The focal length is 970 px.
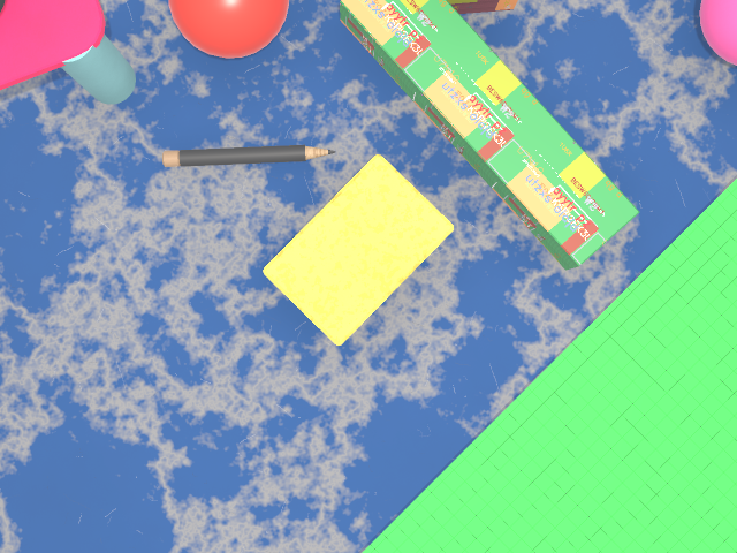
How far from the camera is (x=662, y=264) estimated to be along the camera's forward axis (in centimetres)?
120.7

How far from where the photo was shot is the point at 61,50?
19.40 inches

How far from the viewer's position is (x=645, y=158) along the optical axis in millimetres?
590

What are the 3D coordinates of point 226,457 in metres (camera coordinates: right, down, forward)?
(-0.085, 0.108, 0.575)

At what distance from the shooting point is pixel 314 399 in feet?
1.897

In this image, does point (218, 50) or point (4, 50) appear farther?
point (218, 50)

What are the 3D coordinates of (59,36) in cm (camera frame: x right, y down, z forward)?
(-15.9, -12.4, 49.3)

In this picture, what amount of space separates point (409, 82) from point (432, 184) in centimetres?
6.4

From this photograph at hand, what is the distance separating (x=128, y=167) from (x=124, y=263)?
0.058 metres

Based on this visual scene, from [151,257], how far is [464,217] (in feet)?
0.627

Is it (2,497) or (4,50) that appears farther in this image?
(2,497)

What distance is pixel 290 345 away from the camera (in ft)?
1.902

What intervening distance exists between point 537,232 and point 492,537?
0.704m

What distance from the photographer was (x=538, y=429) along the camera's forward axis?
119.3 cm

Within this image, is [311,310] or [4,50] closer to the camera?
[4,50]

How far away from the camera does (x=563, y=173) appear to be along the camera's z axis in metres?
0.552

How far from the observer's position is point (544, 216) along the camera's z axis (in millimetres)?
550
